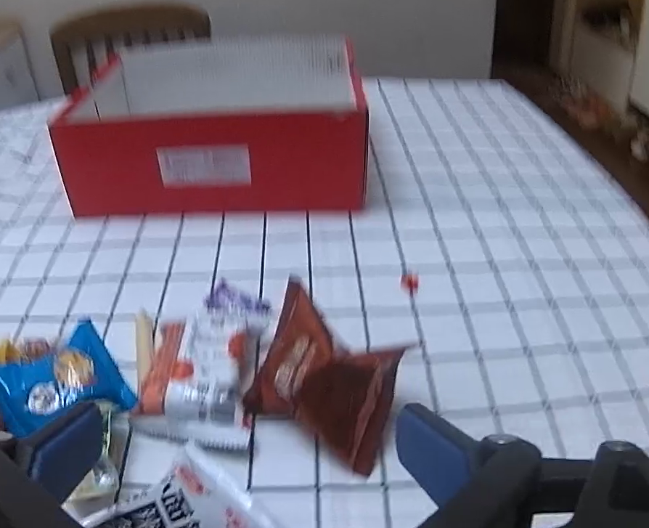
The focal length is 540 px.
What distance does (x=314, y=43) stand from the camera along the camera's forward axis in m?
0.577

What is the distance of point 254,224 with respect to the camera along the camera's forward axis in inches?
18.55

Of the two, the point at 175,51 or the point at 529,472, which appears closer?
the point at 529,472

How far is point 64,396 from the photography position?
0.280 meters

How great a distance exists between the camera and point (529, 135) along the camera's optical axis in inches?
24.67

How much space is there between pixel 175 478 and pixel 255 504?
0.050 meters

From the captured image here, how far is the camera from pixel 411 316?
0.385 meters

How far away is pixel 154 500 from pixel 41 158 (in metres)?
0.509

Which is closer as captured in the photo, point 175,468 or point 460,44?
point 175,468

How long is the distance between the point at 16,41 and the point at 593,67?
2.735m

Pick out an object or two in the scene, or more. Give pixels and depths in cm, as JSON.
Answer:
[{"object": "brown packet", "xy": [330, 385], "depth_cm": 27.9}, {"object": "red box", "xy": [214, 167], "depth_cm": 44.6}, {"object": "white packet", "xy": [192, 516], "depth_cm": 22.8}]

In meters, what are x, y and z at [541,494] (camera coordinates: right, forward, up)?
(0.039, 0.084, -0.040)

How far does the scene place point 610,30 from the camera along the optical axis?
240.4 cm

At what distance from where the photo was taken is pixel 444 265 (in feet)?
1.412

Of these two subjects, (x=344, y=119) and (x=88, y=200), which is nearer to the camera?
(x=344, y=119)

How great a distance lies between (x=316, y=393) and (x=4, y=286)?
30.2cm

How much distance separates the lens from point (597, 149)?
7.420 feet

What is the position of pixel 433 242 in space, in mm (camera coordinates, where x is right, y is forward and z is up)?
(92, 453, 18)
